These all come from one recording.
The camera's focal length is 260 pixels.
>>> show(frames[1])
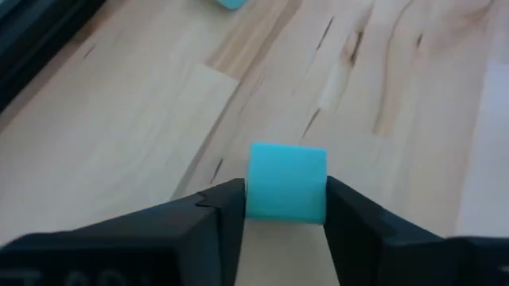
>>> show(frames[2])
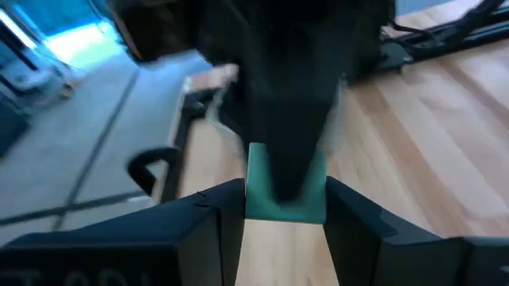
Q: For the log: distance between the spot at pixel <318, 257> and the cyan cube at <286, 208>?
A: That's roughly 22.1 cm.
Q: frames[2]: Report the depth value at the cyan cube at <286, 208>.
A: Depth: 9.9 cm.
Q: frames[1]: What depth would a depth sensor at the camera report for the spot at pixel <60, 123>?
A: It's 12.6 cm away.
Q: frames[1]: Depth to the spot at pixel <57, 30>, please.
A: 13.5 cm from the camera.
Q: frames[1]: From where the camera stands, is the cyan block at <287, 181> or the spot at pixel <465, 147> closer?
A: It's the cyan block at <287, 181>.
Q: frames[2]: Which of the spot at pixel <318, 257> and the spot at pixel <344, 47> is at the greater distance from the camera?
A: The spot at pixel <318, 257> is the farther one.
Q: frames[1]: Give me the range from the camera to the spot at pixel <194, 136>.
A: Estimated at 12.9 cm.
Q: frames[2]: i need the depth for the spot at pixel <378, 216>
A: Depth: 7.0 cm.
